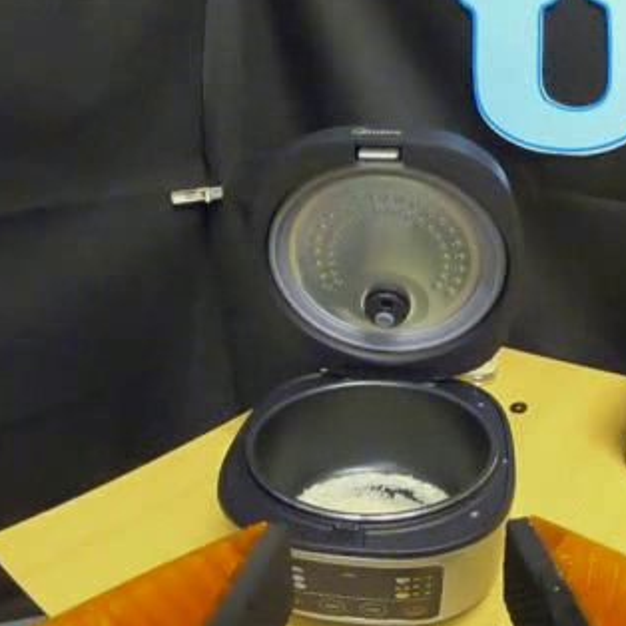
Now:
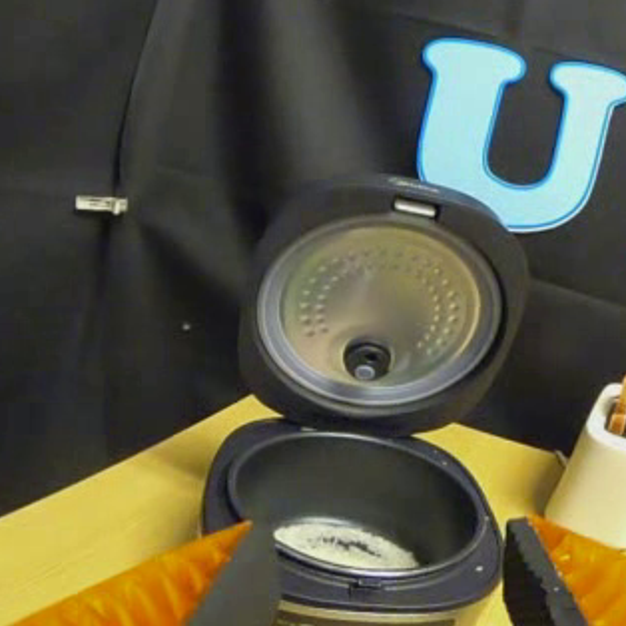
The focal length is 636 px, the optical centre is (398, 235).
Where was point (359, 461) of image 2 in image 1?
[391, 409]
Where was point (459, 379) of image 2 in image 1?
[482, 317]
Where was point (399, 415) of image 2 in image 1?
[431, 359]
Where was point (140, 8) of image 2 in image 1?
[191, 11]
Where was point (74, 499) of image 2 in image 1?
[167, 463]
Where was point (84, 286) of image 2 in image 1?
[197, 270]
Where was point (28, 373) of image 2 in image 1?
[159, 359]
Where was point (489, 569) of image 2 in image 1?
[494, 521]
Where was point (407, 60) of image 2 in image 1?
[446, 4]
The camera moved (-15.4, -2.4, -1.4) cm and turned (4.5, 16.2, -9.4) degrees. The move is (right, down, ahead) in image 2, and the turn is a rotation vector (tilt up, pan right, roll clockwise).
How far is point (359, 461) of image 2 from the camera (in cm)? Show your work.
In image 1: (391, 409)
Lens distortion: too large to triangulate
Estimated depth ≈ 54.1 cm
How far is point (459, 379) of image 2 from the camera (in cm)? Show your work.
In image 1: (482, 317)
Lens distortion: too large to triangulate
Estimated depth ≈ 55.5 cm
